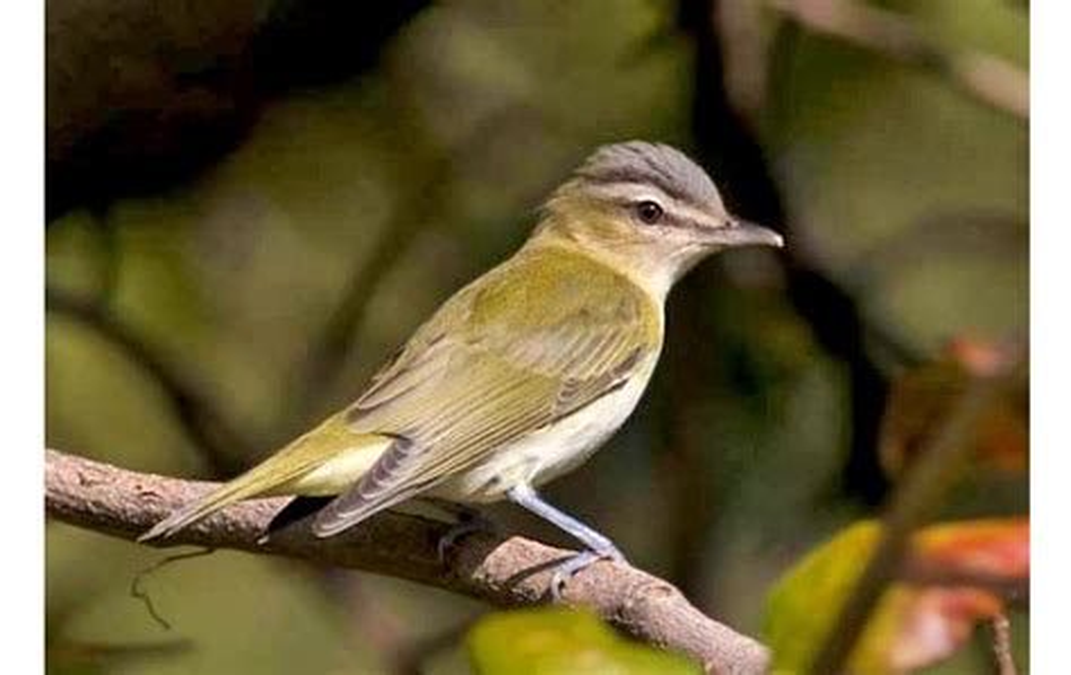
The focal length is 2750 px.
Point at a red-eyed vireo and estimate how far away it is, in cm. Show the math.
Position in the image: (518, 360)
Edge pixels: (143, 536), (717, 193)
Span in pixels = √((717 - 143)² + (536 - 193)²) = 669 px
Real span ≈ 11.8 cm
Depth = focal length × real span / span in pixels = 2750 × 11.8 / 669 = 48.5 cm
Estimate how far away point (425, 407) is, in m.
0.48
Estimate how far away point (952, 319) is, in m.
0.46
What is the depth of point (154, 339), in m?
0.51
